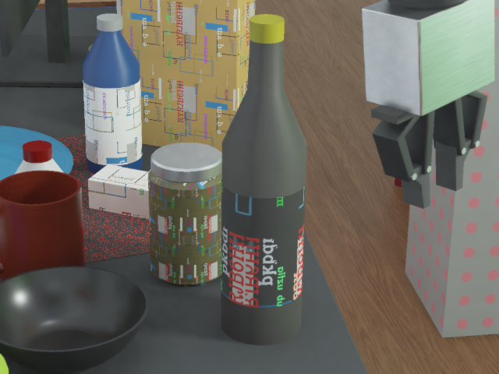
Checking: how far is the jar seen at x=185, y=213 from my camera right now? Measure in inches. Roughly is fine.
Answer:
48
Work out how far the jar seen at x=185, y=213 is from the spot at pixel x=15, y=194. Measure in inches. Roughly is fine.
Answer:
7
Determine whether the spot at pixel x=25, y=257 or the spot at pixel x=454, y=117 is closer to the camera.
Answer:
spot at pixel x=454, y=117
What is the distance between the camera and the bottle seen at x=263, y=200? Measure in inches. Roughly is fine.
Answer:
43
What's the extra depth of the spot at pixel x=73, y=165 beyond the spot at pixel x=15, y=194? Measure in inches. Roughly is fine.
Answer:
11
